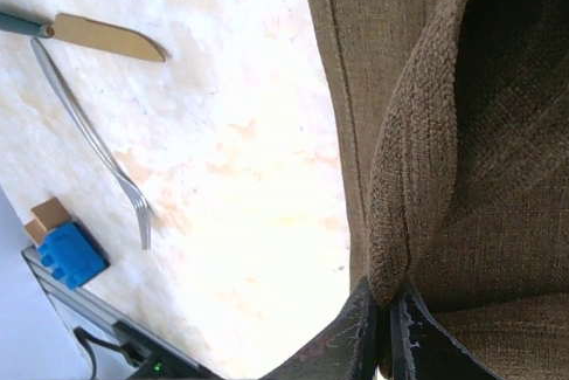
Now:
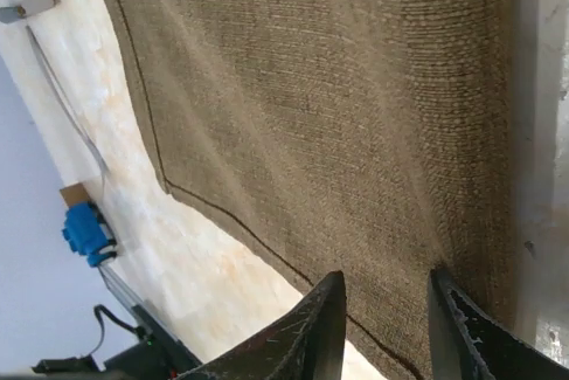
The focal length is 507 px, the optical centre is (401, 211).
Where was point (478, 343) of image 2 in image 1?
on the gripper
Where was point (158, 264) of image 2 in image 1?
[211, 307]
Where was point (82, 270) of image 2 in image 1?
[13, 274]
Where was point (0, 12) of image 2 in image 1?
out of view
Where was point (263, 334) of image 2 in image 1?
on the gripper
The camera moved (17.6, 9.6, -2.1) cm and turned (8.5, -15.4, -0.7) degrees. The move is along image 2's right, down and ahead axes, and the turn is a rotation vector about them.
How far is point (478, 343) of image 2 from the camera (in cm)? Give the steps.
In image 1: it moves with the camera, so can't triangulate
Depth by eye ≈ 9.2 cm
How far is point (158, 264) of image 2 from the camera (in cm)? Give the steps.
In image 1: (211, 307)
Lens distortion: small
Corrected for the turn = (211, 307) rotated by (-8.5, 15.4, 0.7) degrees = (350, 378)
Shift in x = 350 − 158 = 192 px
Pixels from centre = 350 − 401 = -51 px
Depth = (focal length × move right − pixels from centre × move ahead) / shift = (507 × 17.6 − (-51) × (-2.1)) / 192 = (8923.2 − 107.1) / 192 = 8816.1 / 192 = 45.9 cm
